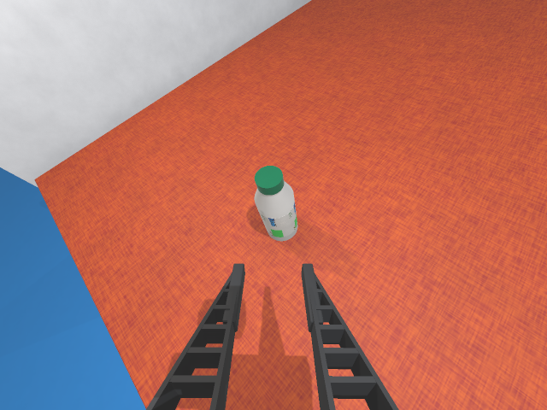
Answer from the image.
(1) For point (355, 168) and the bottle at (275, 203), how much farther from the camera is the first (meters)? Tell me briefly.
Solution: Something like 0.126 m.
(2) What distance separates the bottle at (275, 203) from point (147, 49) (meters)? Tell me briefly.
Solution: Roughly 0.547 m in a straight line.
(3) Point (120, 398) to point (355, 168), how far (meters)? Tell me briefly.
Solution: Roughly 1.421 m in a straight line.
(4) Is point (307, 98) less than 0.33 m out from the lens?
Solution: Nope.
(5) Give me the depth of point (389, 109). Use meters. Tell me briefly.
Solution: Approximately 0.421 m.
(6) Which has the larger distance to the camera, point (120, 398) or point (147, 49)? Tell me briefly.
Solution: Probably point (120, 398).
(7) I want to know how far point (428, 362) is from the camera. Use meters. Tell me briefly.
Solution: 0.219 m from the camera.
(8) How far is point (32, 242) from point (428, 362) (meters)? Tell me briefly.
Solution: Around 2.329 m.
